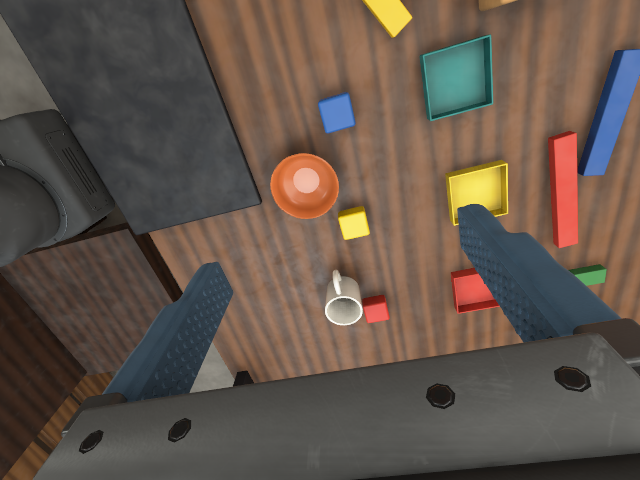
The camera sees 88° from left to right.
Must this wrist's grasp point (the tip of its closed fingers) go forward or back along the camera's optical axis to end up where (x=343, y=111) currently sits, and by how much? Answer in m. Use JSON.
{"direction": "forward", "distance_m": 0.372}

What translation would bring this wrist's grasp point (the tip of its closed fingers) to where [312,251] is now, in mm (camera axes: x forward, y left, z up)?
(537, 23, -18)

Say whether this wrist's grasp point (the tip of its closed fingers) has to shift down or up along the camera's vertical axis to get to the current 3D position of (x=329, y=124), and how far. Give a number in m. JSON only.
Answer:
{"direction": "up", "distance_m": 0.194}

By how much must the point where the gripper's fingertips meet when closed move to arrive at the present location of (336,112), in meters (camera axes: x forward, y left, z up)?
(0.373, -0.019, 0.210)

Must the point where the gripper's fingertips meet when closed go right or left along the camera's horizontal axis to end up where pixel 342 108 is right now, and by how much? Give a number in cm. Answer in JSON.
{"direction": "right", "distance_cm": 2.9}

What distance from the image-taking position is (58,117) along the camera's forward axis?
0.585 metres

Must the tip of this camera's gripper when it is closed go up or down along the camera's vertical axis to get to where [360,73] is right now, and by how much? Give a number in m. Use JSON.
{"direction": "up", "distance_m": 0.273}

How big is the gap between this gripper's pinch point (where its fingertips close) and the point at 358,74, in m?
0.466

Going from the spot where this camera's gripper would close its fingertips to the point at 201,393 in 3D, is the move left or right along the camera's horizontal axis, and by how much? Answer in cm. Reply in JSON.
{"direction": "left", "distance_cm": 3.3}

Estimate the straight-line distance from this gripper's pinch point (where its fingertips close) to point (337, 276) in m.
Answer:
0.508

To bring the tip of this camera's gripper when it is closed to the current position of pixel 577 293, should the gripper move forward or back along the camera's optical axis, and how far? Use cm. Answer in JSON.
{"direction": "back", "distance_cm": 7.1}

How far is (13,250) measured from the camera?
20.75 inches

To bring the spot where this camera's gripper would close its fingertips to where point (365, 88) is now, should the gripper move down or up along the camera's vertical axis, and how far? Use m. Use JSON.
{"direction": "up", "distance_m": 0.253}

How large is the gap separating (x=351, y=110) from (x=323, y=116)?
0.046 metres

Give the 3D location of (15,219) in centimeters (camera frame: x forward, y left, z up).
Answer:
(52.3, 48.2, 3.2)

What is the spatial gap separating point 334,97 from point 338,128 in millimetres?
47

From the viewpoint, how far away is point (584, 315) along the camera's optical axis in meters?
0.077

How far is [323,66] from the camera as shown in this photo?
20.69 inches

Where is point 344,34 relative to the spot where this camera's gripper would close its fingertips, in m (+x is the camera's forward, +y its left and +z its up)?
(0.349, -0.030, 0.320)
